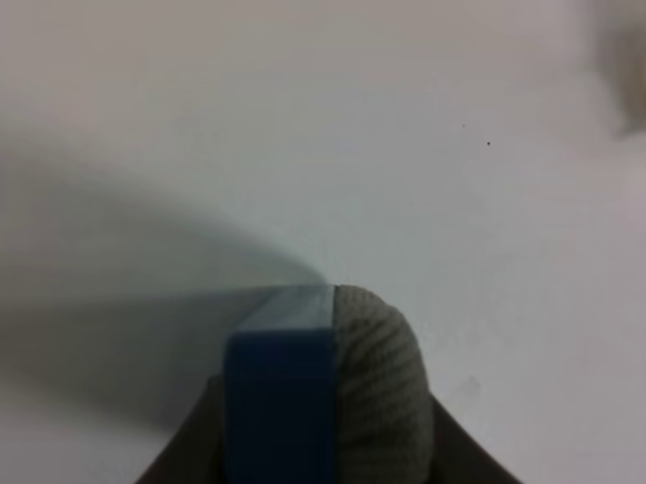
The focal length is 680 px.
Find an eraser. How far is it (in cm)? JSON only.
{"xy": [324, 412], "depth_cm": 8.2}
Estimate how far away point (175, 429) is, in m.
0.172
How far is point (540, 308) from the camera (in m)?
0.220
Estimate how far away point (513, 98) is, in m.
0.209
